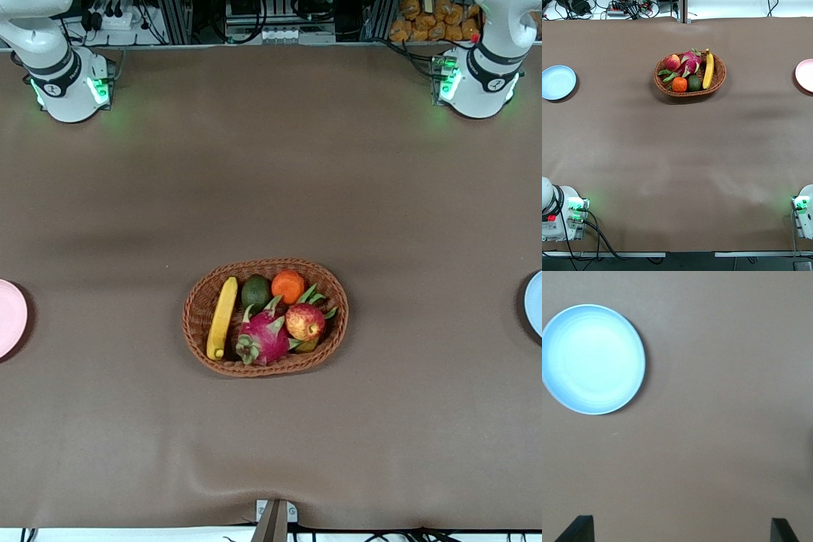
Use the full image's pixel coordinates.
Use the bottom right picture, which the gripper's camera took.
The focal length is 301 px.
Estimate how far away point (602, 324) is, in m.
0.547
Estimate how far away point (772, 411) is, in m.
0.573
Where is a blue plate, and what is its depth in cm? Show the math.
Position in the image: (590, 358)
Endpoints: (591, 304), (591, 414)
Span in the image = 414 − 304 = 110 px
True span ≈ 20.0 cm
Distance from the camera = focal length × true span ÷ span in the image = 301 × 20.0 ÷ 110 = 54.7 cm
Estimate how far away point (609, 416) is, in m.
0.586
